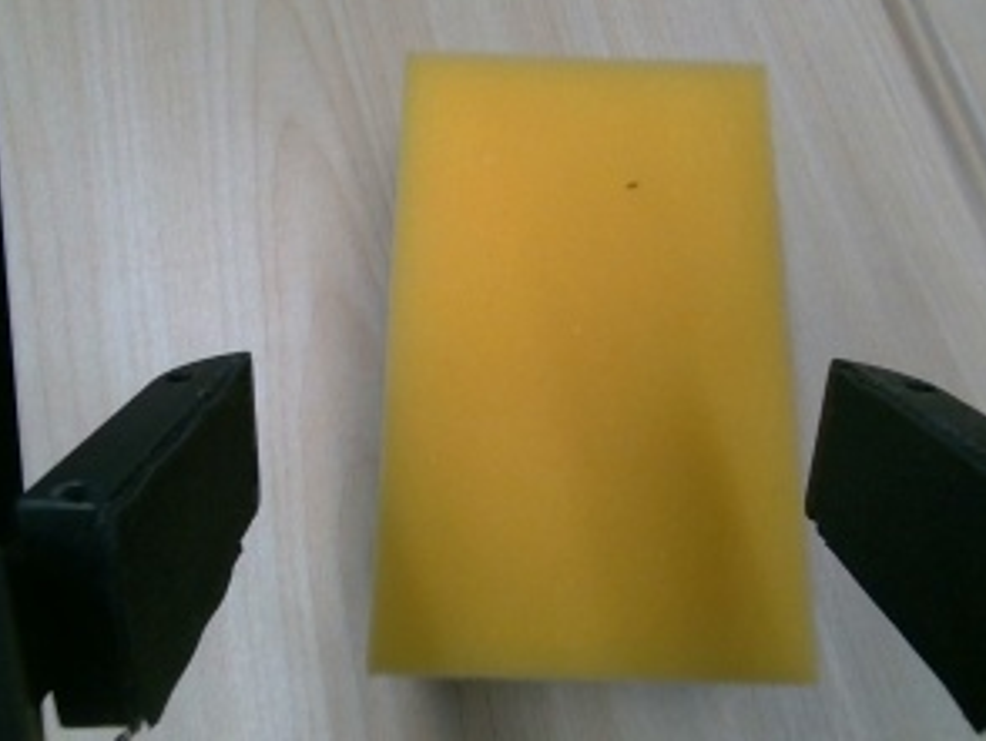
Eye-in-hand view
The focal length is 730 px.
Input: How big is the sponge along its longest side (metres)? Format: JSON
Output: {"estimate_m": 0.107}
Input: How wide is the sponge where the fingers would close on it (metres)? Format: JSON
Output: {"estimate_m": 0.068}
